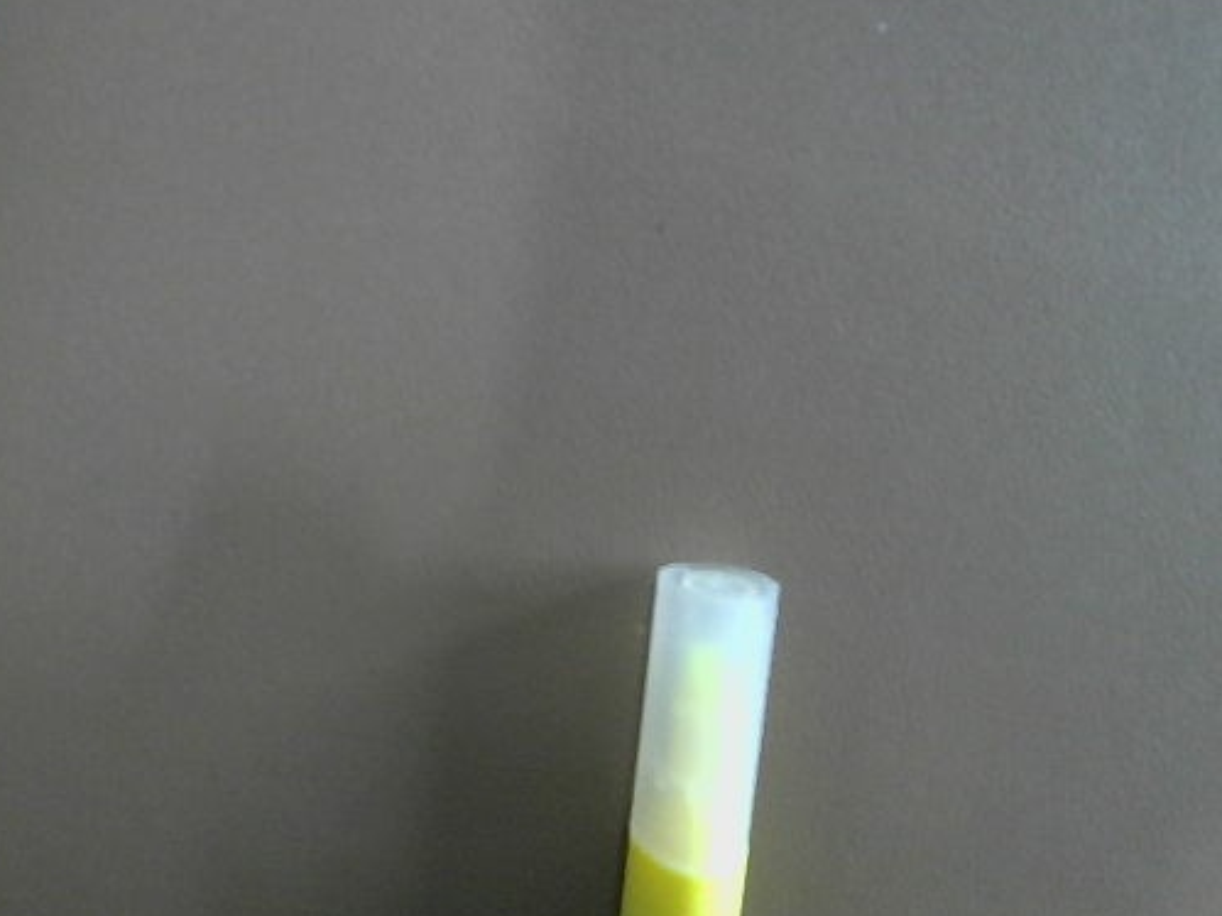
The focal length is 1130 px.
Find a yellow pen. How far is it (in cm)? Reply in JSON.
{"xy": [704, 753], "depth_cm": 14.1}
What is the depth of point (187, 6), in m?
0.142
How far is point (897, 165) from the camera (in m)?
0.146
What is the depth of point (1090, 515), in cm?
15.1
